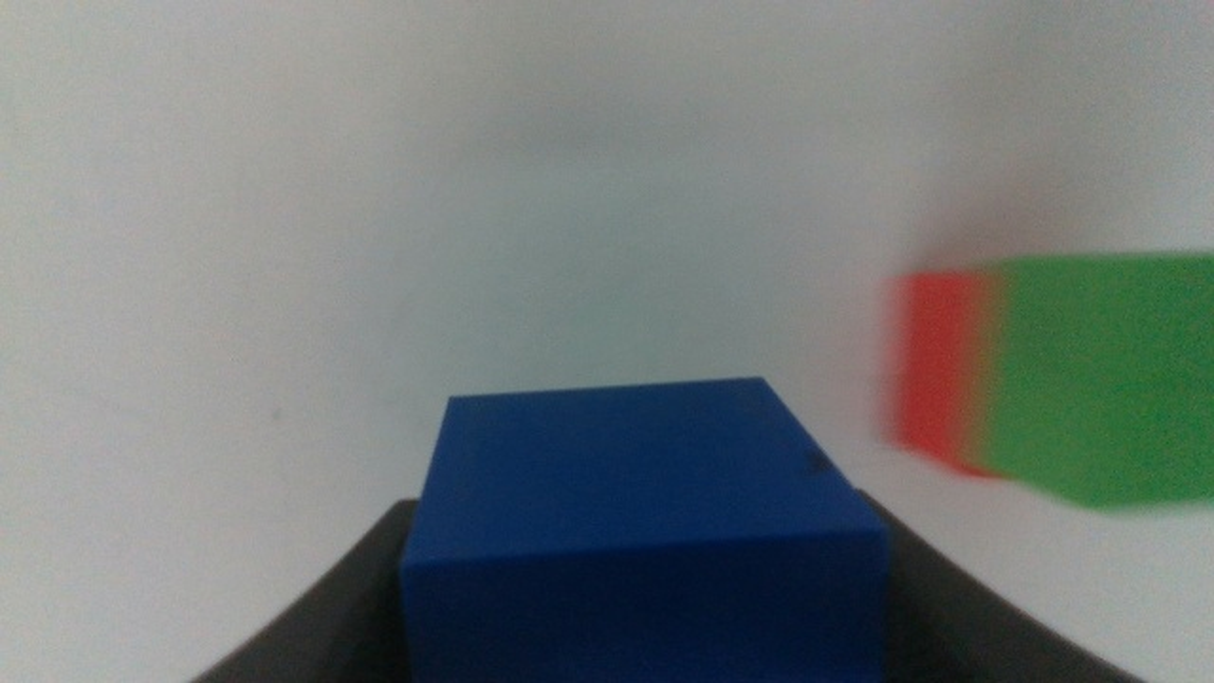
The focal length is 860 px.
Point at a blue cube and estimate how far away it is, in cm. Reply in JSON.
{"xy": [651, 543], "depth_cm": 9.4}
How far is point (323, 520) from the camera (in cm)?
25.8
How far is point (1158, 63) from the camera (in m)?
0.261
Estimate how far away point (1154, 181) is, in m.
0.266
